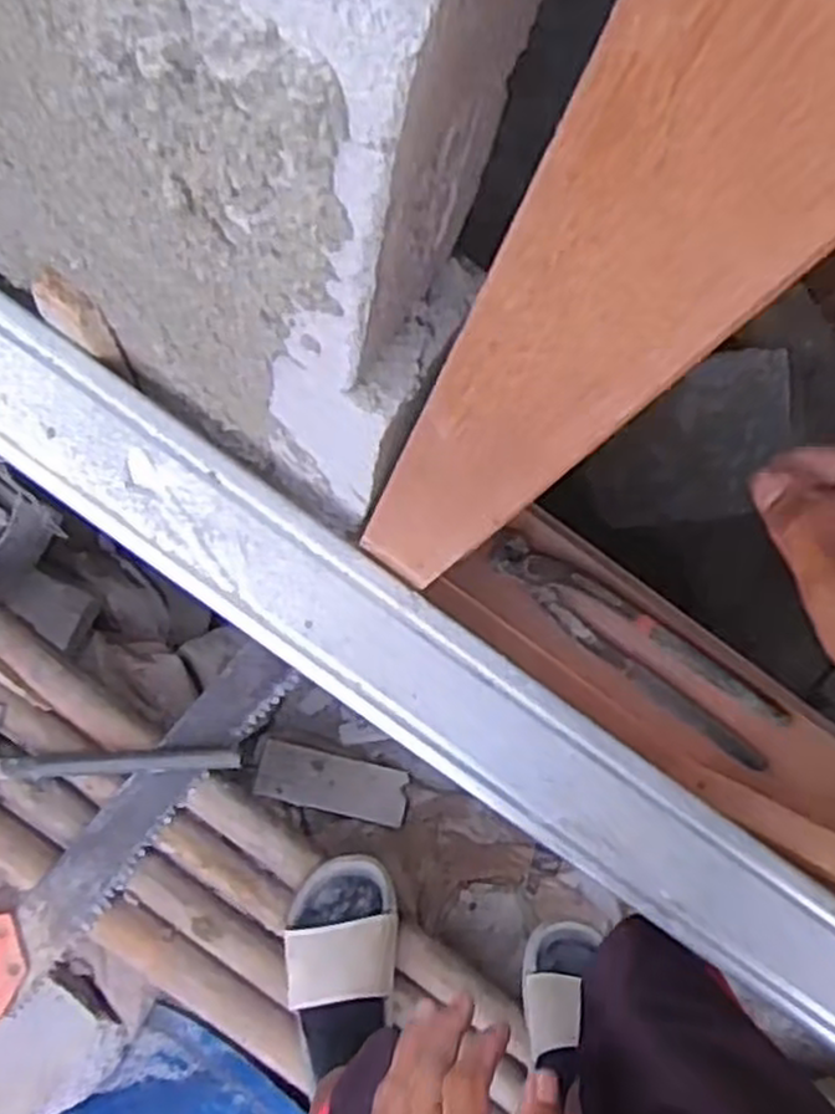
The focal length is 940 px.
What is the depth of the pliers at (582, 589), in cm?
60.4
